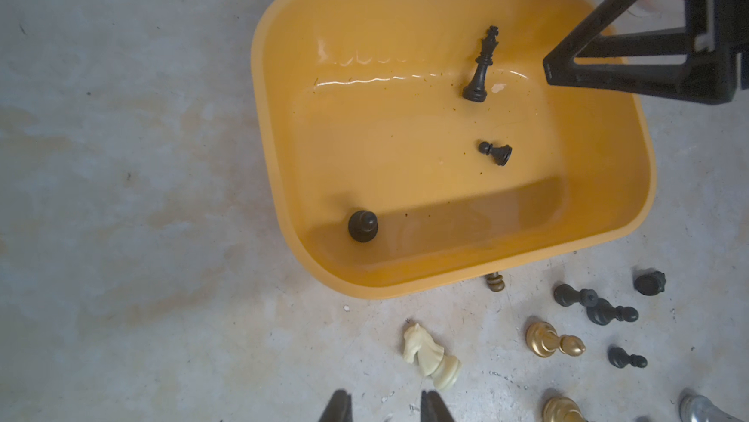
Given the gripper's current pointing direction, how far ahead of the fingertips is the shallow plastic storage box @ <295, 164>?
13.5 centimeters or so.
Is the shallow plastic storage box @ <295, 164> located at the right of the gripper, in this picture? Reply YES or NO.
NO
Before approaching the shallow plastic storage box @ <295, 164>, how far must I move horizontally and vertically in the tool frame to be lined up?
Go 5.5 centimeters left and 3.8 centimeters up.
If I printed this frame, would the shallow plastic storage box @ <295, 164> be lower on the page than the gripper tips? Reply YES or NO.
NO.
